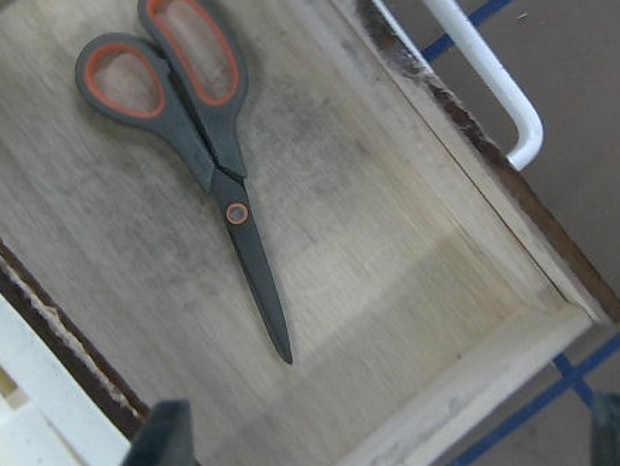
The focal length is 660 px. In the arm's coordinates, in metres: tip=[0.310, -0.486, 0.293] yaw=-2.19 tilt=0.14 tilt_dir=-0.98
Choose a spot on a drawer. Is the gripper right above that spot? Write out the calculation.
Drawer: at (449, 116)
Spot straight below the gripper: (349, 296)
Error right in the picture ≈ 0.041 m
Error up in the picture ≈ 0.084 m
Picture right, in the arm's axes = (cos(yaw), sin(yaw)) = (cos(-2.19), sin(-2.19)) = (-0.580, -0.814)
Picture up, in the arm's axes = (-sin(yaw), cos(yaw)) = (0.814, -0.580)
Move = error right * picture right + error up * picture up = 0.041 * (-0.580, -0.814) + 0.084 * (0.814, -0.580) = (0.045, -0.082) m
Target = tip + move = (0.310, -0.486) + (0.045, -0.082) = (0.355, -0.568) m
Length of the move = sqrt(0.045^2 + (-0.082)^2) = 0.094 m
Lined up (within 0.02 m)? 0.094 >= 0.02, so no
